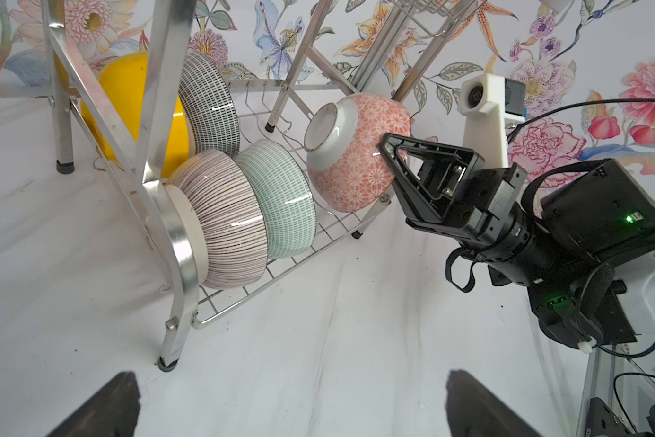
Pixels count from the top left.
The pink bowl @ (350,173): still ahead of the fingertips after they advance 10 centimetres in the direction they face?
Yes.
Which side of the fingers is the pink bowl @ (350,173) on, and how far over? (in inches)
right 2.1
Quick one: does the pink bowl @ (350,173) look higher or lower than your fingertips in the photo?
Higher.
